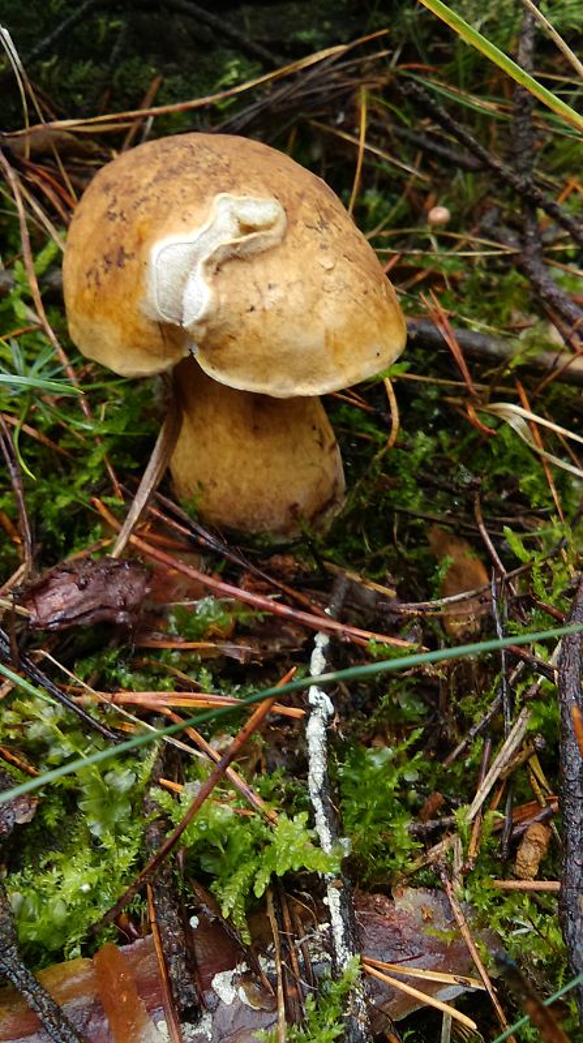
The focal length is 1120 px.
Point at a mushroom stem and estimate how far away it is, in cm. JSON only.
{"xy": [254, 458], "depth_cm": 26.4}
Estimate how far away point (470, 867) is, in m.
0.214
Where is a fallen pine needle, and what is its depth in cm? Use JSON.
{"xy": [425, 974], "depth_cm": 20.1}
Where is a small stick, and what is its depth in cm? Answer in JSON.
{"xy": [194, 803], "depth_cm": 20.1}
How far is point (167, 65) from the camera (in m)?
0.326
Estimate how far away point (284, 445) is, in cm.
26.4
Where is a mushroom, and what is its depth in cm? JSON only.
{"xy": [235, 317], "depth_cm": 22.1}
